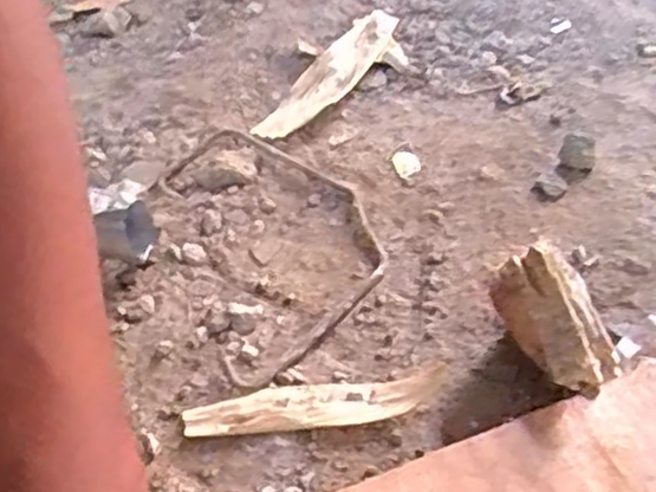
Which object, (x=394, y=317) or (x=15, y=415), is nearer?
(x=15, y=415)

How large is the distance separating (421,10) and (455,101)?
14.3cm

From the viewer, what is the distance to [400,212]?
0.499 metres

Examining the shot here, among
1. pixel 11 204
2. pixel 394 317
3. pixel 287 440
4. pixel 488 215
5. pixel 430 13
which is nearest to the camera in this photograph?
pixel 11 204

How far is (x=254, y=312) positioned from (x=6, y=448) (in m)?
0.195

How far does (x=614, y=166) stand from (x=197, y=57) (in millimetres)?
330

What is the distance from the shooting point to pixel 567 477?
1.124ft

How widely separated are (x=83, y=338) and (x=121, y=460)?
0.046 metres

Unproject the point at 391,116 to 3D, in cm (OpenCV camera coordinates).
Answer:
(4.6, -9.3, 56.5)

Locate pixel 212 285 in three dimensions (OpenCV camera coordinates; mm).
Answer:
(-68, 23, 461)

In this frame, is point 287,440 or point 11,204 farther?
point 287,440

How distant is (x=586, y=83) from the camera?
576 mm

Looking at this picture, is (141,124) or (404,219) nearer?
(404,219)

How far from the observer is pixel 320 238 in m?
0.489

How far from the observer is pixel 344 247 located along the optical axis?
479 millimetres

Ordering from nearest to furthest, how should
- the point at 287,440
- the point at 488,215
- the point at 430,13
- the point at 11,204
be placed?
the point at 11,204 → the point at 287,440 → the point at 488,215 → the point at 430,13

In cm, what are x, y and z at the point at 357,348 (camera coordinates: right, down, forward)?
(1.6, 5.5, 42.7)

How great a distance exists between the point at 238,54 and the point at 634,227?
0.333 metres

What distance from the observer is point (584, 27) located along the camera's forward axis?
625 millimetres

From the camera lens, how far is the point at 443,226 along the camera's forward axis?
1.607 ft

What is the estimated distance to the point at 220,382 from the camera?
412mm

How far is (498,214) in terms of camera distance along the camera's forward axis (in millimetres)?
491

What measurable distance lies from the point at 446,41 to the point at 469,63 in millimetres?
54
